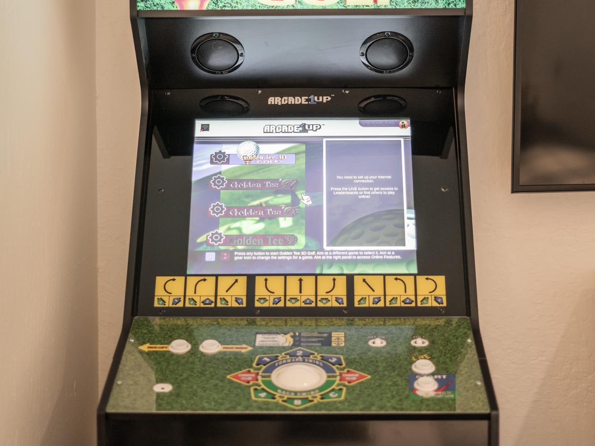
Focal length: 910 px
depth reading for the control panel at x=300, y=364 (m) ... 1.12
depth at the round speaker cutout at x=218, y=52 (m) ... 1.33
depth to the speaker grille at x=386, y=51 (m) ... 1.33
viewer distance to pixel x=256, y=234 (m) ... 1.28
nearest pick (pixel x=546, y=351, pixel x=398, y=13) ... pixel x=398, y=13
